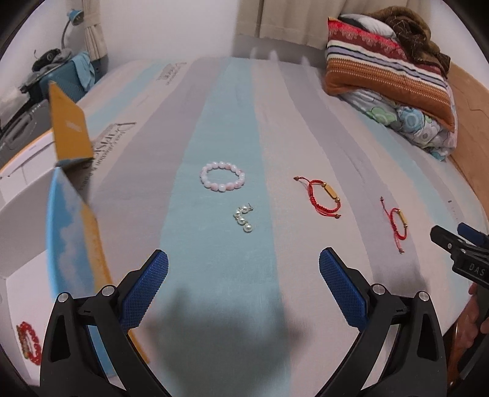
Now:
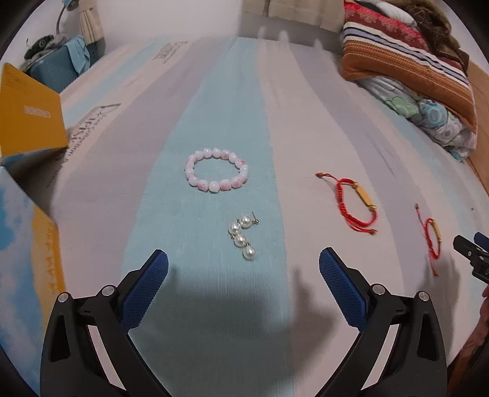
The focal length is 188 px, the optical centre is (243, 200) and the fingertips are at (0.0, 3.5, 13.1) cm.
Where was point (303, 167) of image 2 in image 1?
[285, 173]
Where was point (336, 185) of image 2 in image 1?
[308, 184]
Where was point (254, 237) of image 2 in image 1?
[250, 218]
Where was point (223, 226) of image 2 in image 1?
[230, 213]
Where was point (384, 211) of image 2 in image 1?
[348, 202]
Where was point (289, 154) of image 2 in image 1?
[275, 164]
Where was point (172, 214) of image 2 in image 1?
[193, 206]
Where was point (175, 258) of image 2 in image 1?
[198, 233]
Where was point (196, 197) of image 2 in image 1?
[210, 194]
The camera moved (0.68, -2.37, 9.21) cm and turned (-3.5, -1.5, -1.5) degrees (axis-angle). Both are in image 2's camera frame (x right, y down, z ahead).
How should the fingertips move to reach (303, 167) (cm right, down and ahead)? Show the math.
Match in image 1: (285, 173)
Lens distortion: too large to triangulate
Estimated depth ≈ 23.1 cm
Right of the camera ≈ 7.8 cm
Down from the camera ≈ -4.3 cm
Offset = (right, down, depth) − fingertips = (7.8, -4.3, 23.1) − (0.0, 3.5, 13.1) = (7.8, -7.8, 10.0) cm
Would the fingertips close on that exact spot? no
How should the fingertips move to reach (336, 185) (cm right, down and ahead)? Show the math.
Match in image 1: (308, 184)
Lens distortion: too large to triangulate
Estimated depth ≈ 21.6 cm
Right of the camera ≈ 11.7 cm
Down from the camera ≈ -2.0 cm
Offset = (right, down, depth) − fingertips = (11.7, -2.0, 21.6) − (0.0, 3.5, 13.1) = (11.7, -5.5, 8.5) cm
Would the fingertips close on that exact spot? no
